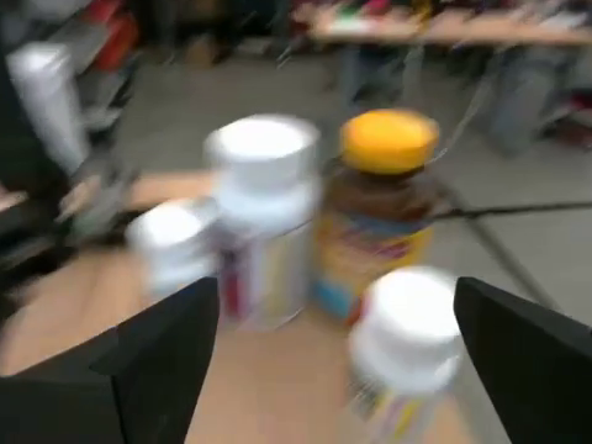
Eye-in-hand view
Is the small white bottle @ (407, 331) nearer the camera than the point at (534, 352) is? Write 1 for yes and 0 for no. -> 0
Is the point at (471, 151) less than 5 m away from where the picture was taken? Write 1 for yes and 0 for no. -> 1
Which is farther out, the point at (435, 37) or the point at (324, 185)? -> The point at (435, 37).
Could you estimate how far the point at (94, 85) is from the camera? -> Approx. 2.65 m.
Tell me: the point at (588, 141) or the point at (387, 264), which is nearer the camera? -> The point at (387, 264).
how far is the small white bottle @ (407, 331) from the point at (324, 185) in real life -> Approx. 0.10 m.
